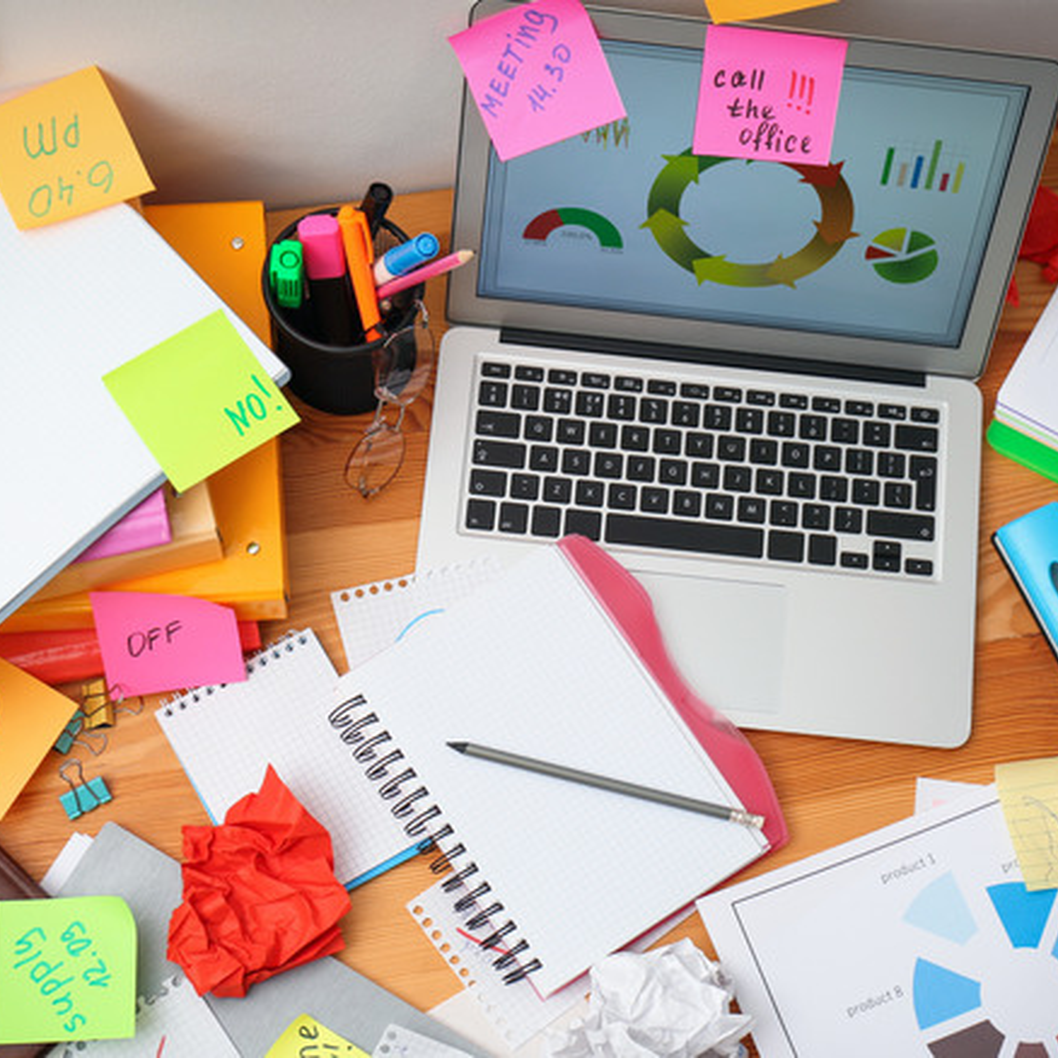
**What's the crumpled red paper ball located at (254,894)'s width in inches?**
3.7 inches

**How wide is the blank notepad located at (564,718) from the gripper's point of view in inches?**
5.8 inches

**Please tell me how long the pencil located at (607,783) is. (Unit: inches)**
6.9 inches

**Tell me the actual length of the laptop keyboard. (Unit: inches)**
10.7 inches

